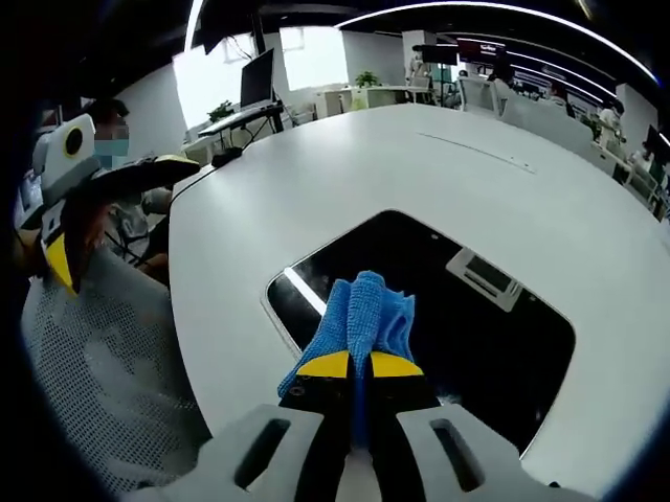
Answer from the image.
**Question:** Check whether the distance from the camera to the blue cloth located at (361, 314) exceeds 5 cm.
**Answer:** Yes

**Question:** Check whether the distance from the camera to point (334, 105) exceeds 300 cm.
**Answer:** Yes

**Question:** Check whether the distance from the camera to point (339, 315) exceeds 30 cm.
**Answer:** No

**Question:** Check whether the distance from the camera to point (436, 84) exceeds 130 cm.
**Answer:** Yes

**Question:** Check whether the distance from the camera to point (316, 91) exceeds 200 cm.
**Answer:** Yes

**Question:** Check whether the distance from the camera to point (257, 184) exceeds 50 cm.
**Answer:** No

